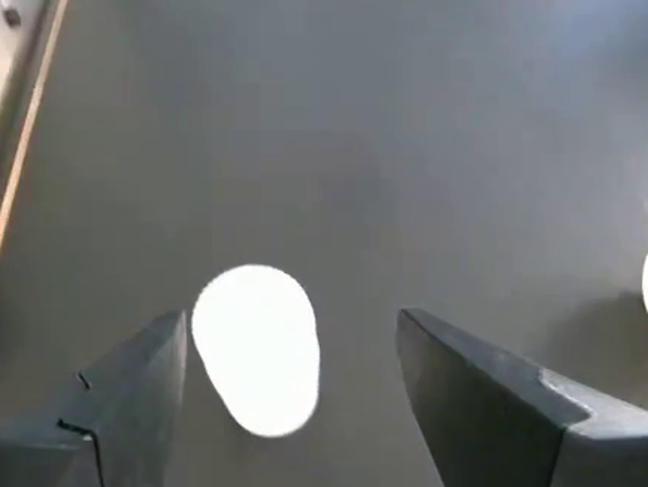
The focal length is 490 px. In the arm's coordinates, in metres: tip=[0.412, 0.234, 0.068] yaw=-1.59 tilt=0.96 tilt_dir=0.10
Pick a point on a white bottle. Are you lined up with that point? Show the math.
White bottle: pixel (259, 347)
Going straight down, the gripper lands at: (320, 423)
Error right in the image: about -0.012 m
Error up in the image: about 0.004 m
Image right, in the arm's axes = (cos(yaw), sin(yaw)) = (cos(-1.59), sin(-1.59)) = (-0.019, -1.000)
Image up, in the arm's axes = (-sin(yaw), cos(yaw)) = (1.000, -0.019)
Move = error right * image right + error up * image up = -0.012 * (-0.019, -1.000) + 0.004 * (1.000, -0.019) = (0.004, 0.012) m
Goal = tip + move = (0.412, 0.234) + (0.004, 0.012) = (0.416, 0.246) m
Distance to move = sqrt(0.004^2 + 0.012^2) = 0.013 m
Lined up (within 0.02 m)? 0.013 < 0.02, so yes
